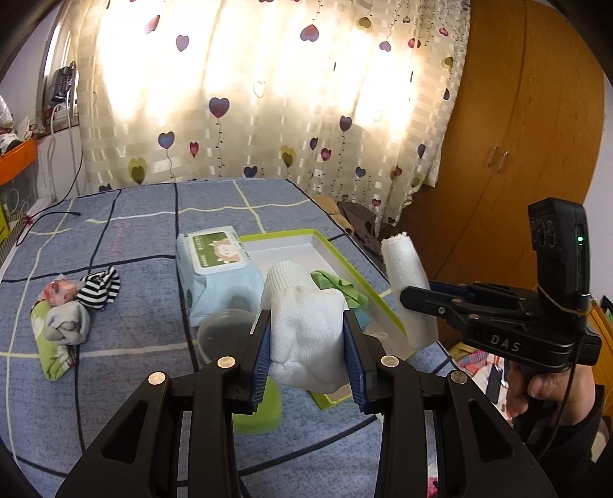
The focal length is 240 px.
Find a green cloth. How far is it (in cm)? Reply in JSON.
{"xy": [324, 279], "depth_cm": 32.7}
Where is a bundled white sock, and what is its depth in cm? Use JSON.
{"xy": [307, 358], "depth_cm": 10.2}
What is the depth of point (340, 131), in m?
0.792
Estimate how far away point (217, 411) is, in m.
0.054
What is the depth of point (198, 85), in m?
0.471
